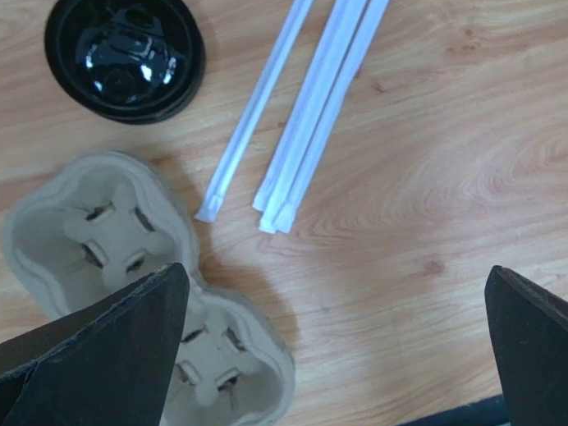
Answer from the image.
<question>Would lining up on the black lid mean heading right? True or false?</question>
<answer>False.</answer>
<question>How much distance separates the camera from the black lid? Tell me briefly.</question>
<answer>Roughly 331 mm from the viewpoint.</answer>
